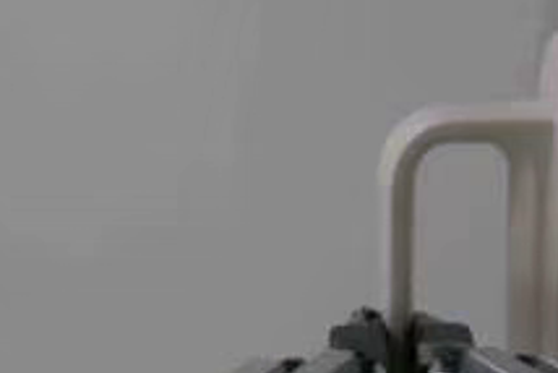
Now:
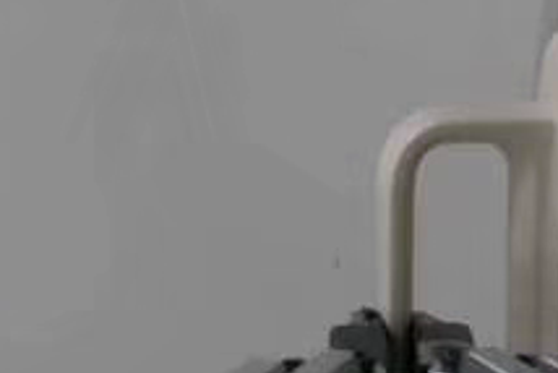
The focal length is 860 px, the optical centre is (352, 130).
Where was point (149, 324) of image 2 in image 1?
out of view
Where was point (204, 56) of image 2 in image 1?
out of view
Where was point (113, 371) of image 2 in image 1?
out of view
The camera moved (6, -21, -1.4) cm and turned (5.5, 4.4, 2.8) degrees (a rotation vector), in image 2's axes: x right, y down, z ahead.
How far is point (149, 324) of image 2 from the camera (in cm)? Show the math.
Same point in image 1: out of view, so can't triangulate
Depth: about 54.7 cm
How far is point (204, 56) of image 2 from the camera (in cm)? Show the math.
Same point in image 1: out of view, so can't triangulate
Depth: about 53.5 cm
